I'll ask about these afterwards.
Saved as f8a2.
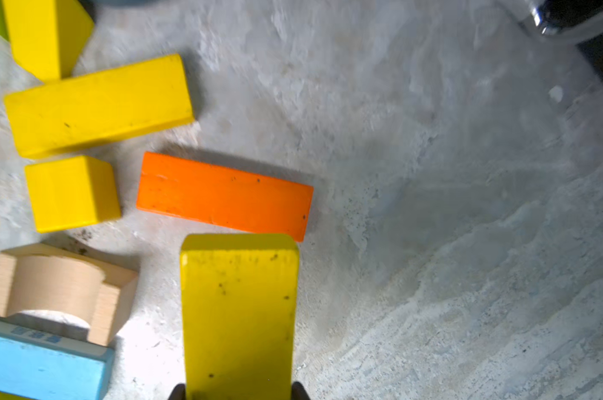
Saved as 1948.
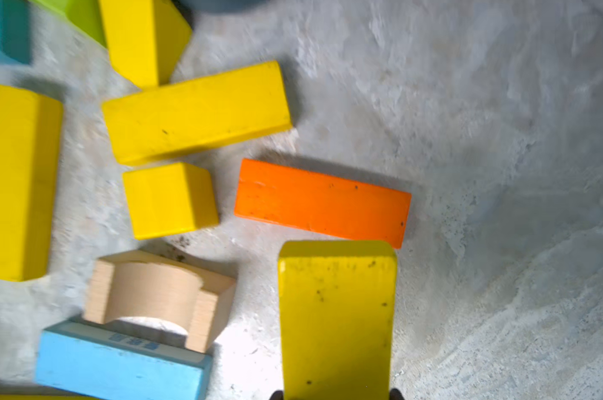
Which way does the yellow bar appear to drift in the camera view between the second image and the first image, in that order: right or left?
Left.
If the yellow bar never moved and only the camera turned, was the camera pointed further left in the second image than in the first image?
Yes.
